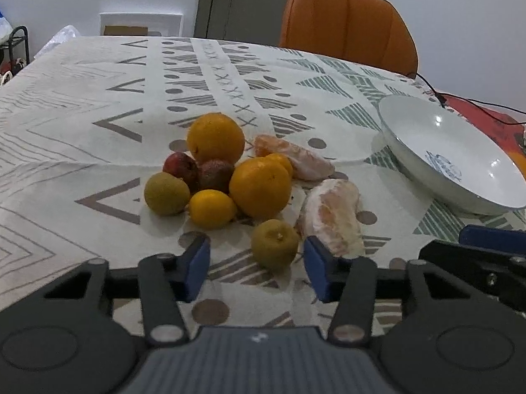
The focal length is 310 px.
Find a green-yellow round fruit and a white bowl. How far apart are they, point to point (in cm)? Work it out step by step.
Green-yellow round fruit: pixel (167, 192), depth ≈ 17.6 cm
White bowl: pixel (441, 149), depth ≈ 33.3 cm
Difference across the image ≈ 27.9 cm
Depth difference = 33.3 - 17.6 = 15.7 cm
Straight-line distance = sqrt(difference across the image^2 + depth difference^2) = sqrt(27.9^2 + 15.7^2) = 32.0 cm
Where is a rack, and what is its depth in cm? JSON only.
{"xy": [18, 36], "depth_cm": 121.0}
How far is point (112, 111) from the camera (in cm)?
25.2
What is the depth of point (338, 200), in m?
0.203
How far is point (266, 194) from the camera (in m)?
0.185
